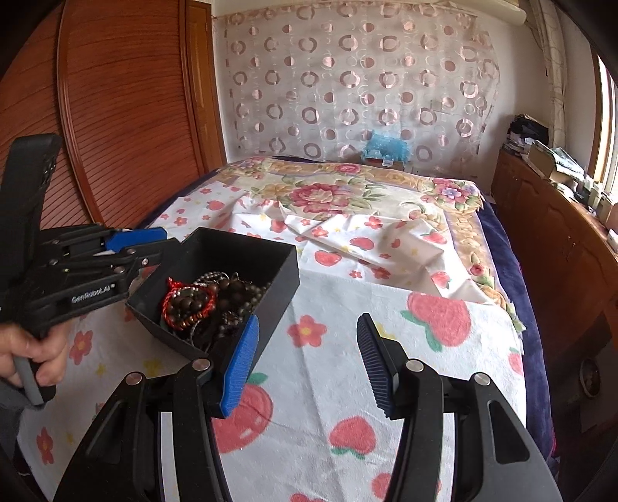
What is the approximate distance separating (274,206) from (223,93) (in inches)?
66.62

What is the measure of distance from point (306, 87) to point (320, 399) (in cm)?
203.5

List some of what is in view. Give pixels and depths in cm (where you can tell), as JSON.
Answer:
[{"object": "floral blanket", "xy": [328, 192], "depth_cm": 104.4}, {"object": "wooden cabinet", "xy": [559, 239]}, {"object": "box", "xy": [286, 290], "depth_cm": 22.0}]

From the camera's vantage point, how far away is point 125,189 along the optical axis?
76.2 centimetres

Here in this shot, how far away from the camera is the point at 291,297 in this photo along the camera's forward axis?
9.40 inches

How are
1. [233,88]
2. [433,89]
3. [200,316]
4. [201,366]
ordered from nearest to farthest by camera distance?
[201,366], [200,316], [433,89], [233,88]

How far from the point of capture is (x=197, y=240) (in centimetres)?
25.5

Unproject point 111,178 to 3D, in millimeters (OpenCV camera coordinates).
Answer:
(-796, -331, 678)

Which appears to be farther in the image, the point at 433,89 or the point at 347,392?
the point at 433,89

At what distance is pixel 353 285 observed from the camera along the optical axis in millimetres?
256

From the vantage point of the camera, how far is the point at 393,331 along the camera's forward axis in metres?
0.209

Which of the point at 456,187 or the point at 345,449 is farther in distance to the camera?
the point at 456,187

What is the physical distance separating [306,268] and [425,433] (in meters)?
0.614

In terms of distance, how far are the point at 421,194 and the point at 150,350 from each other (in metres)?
1.160

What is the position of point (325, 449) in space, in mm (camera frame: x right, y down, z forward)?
(13, 139, 134)

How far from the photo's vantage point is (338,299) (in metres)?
0.244

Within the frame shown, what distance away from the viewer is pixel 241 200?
2.955 ft

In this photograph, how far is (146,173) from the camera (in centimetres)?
85.3
